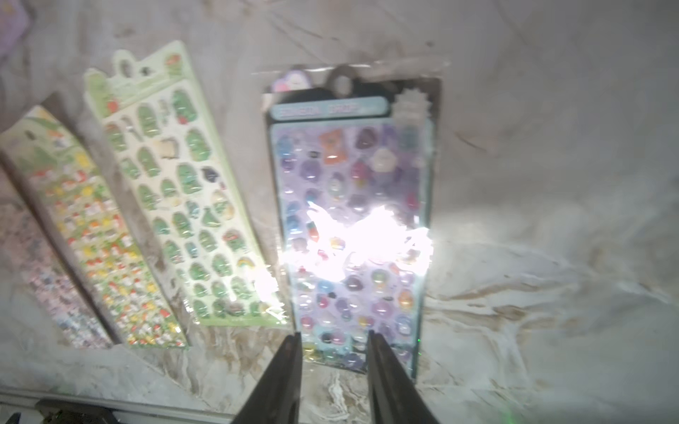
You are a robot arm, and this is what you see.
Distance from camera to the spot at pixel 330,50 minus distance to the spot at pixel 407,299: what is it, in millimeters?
approximately -35 mm

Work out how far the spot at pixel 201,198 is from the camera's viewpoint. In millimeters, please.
approximately 170 mm

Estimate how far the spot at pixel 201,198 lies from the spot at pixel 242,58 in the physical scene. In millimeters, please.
approximately 92 mm

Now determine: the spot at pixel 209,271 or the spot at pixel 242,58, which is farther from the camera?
the spot at pixel 209,271

